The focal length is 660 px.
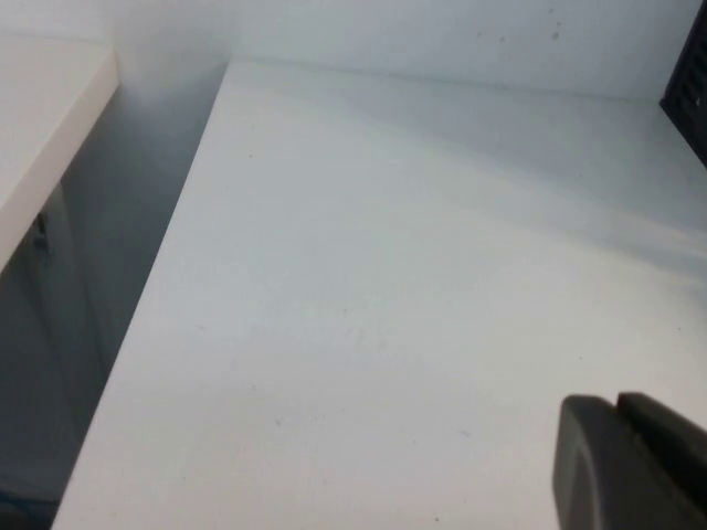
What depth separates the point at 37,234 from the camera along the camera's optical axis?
0.626 metres

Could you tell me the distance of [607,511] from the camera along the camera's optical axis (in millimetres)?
78

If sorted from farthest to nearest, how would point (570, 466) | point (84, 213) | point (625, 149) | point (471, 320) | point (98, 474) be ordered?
point (84, 213), point (625, 149), point (471, 320), point (98, 474), point (570, 466)

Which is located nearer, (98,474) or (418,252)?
(98,474)

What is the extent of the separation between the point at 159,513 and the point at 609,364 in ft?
0.730

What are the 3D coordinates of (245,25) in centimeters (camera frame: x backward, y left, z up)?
(-54.8, 8.4, 20.3)

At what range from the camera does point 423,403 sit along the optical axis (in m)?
0.305

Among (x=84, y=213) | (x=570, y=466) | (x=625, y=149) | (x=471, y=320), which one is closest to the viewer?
(x=570, y=466)

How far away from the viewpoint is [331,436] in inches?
11.24

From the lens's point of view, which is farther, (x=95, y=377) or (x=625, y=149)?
(x=95, y=377)

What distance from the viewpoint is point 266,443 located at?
0.279 meters

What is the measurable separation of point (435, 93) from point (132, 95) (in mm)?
266

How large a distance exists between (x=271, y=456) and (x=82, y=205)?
0.485 meters

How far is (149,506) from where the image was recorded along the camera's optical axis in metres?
0.252

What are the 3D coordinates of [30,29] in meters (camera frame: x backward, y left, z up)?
(-0.558, 0.265, 0.204)

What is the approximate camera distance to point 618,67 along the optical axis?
0.561m

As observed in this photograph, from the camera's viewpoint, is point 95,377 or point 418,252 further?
point 95,377

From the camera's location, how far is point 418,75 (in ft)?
1.873

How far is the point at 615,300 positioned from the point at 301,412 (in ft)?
0.636

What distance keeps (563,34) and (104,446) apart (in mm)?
468

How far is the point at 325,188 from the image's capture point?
43.2 centimetres

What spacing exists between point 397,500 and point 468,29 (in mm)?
409

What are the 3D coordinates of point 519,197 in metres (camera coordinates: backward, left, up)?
(-0.448, -0.114, 0.052)
